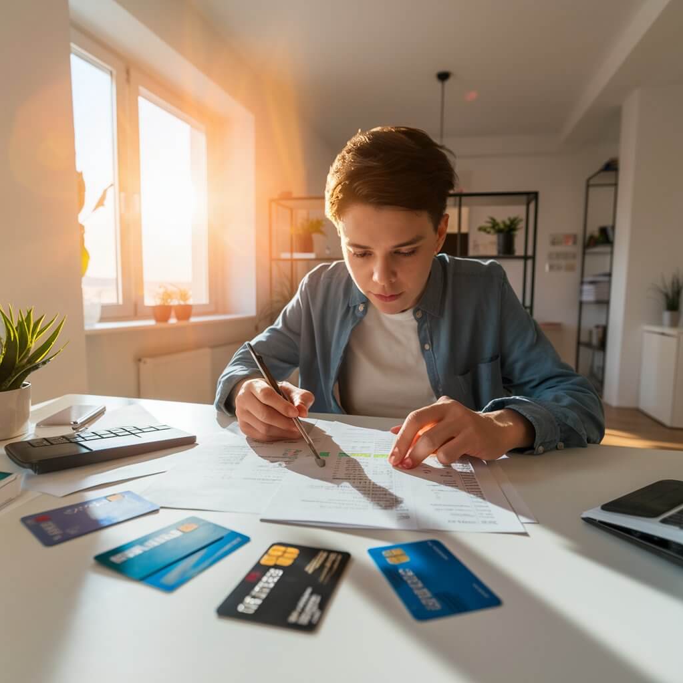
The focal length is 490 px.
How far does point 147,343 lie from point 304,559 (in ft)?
6.98

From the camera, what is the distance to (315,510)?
541 mm

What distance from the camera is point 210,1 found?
2612mm

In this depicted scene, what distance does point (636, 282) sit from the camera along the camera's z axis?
378 cm

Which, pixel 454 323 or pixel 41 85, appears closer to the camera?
pixel 454 323

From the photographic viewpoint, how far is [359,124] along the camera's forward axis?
15.6 feet

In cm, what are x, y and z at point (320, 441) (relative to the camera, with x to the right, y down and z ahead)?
(-3, 17, 81)

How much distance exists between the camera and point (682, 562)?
439 millimetres

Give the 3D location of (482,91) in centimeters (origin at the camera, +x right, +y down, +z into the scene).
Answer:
(114, -202, 393)

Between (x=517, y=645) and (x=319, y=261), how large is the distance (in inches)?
173

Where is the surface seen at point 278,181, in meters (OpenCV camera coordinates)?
(-0.51, -1.30, 3.97)

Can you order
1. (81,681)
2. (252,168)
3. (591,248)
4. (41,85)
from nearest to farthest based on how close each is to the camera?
(81,681), (41,85), (252,168), (591,248)

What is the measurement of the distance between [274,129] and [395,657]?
4.02 metres

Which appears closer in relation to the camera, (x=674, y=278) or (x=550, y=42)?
(x=550, y=42)

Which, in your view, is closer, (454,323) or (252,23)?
(454,323)

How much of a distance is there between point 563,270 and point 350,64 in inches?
127

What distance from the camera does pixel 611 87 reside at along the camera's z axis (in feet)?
11.5

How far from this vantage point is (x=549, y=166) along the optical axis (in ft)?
17.2

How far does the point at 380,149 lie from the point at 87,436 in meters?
0.74

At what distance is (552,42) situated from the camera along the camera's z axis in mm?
3110

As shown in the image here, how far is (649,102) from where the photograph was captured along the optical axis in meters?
3.57

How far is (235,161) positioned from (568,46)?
2338 mm

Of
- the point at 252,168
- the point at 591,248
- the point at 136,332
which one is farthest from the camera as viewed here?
the point at 591,248
